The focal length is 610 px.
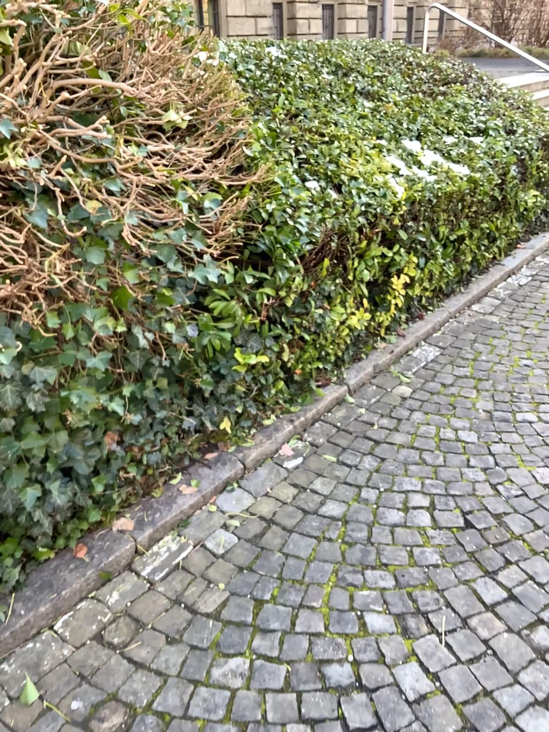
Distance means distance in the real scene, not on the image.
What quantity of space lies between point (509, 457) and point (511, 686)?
3.43 feet

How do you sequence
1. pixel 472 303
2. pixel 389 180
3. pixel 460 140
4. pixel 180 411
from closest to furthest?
pixel 180 411 < pixel 389 180 < pixel 472 303 < pixel 460 140

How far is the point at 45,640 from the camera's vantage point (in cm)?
180

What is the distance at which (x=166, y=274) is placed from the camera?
2.12m

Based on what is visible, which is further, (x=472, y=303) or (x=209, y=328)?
(x=472, y=303)

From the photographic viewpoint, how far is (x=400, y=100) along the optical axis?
4.28m

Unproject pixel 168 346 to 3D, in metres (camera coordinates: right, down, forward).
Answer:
(-0.37, -0.04, 2.16)

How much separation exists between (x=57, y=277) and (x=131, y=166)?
58cm

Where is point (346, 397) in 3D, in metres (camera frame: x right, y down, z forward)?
(0.35, 0.19, 2.95)

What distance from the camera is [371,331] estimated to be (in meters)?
3.35

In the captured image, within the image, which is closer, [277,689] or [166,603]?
[277,689]

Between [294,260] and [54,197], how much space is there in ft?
3.65

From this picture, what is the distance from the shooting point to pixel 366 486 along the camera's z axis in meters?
2.39

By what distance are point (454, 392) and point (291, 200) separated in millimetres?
1231

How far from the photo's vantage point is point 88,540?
2062 mm

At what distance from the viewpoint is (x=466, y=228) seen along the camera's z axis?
13.1 ft

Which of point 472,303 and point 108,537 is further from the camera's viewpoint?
point 472,303

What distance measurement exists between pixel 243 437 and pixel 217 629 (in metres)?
0.90

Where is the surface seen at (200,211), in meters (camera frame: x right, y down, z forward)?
(-0.29, -0.58, 2.41)

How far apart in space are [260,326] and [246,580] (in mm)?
1030

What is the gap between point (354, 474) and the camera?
2457mm

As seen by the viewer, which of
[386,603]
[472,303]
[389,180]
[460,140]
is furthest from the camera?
[460,140]

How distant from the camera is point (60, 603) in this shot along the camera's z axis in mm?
1881
